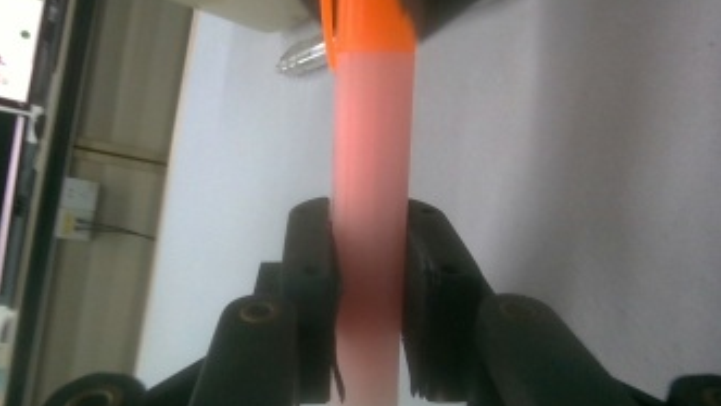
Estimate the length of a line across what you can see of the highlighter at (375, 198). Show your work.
Physical size ≈ 1.4 cm
Opposite edges: (330, 200), (406, 197)
Size in the image = √((406 - 330)² + (200 - 197)²) = 76 px
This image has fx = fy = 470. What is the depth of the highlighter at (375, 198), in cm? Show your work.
Distance = focal length · physical size / size in the image = 470 · 1.4 / 76 = 8.7 cm
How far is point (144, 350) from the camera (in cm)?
41.2
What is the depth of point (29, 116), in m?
1.56
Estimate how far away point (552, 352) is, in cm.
6.1
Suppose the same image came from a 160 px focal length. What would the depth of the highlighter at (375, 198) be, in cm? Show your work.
Distance = focal length · physical size / size in the image = 160 · 1.4 / 76 = 2.9 cm
